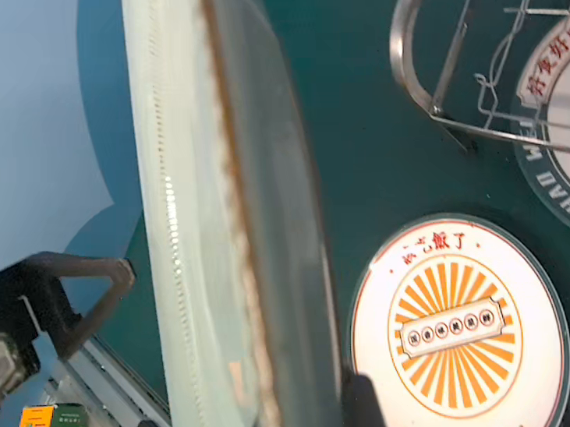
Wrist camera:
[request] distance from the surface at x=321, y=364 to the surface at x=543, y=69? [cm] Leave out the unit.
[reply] 41.3
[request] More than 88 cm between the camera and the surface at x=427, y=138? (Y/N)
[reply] N.
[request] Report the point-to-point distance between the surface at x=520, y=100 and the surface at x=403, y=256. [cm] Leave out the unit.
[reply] 16.0
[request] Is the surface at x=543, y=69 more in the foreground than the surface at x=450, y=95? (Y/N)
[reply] Y.
